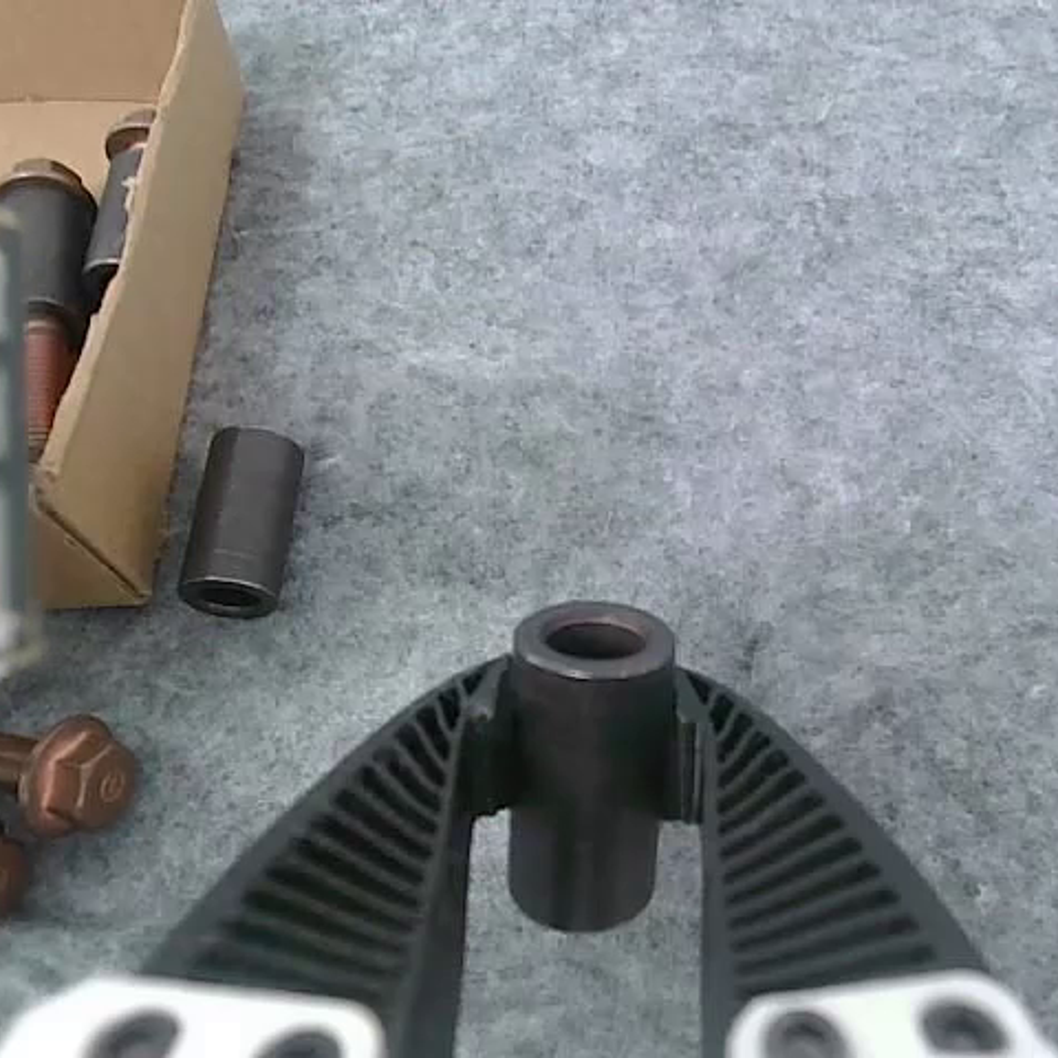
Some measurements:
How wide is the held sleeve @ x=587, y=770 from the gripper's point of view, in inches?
roughly 0.9 in
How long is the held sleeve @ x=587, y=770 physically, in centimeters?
4.2 cm, roughly.
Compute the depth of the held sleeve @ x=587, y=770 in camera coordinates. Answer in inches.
I'd say 4.8 in.
